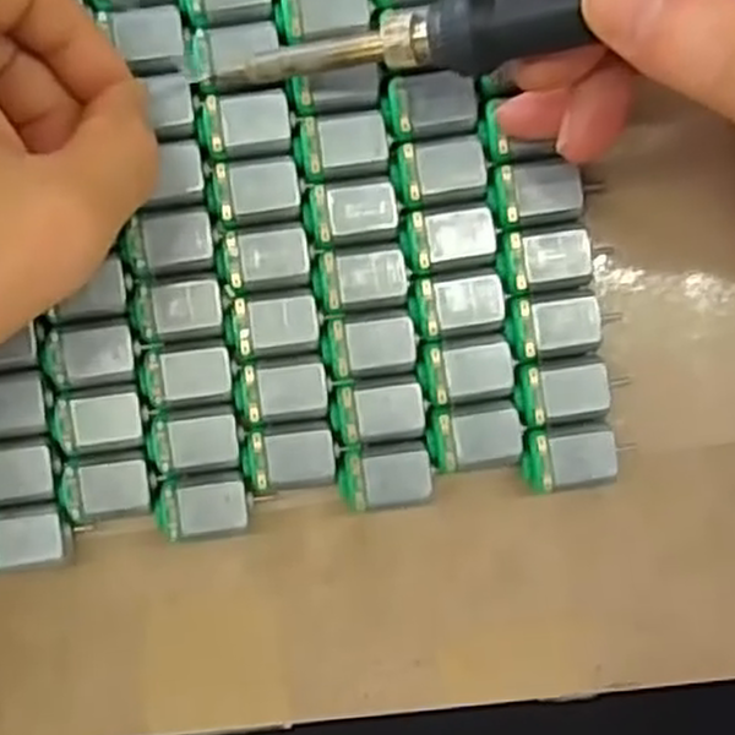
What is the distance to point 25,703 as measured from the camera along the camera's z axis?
28.8cm

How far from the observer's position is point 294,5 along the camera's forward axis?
0.278 metres

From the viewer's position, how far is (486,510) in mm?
296

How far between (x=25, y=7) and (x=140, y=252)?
7.3 cm

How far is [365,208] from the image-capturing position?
279mm

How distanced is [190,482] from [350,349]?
6.0cm

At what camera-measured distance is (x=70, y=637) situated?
0.949 ft

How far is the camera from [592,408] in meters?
0.283

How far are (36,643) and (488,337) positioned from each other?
0.165 metres

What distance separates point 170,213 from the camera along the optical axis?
0.277 m

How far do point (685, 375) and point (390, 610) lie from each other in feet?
0.377

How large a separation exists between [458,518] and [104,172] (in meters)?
0.149

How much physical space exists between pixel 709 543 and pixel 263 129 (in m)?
0.182

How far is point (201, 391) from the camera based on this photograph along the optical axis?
27.8 centimetres

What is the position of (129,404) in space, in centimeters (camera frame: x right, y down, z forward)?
(-6.9, 1.1, 27.6)

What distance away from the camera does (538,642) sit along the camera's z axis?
298mm

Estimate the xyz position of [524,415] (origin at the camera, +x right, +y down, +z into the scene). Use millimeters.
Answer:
(46, 14, 283)

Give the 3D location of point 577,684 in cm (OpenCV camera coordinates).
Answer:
(6.4, 9.7, 29.7)
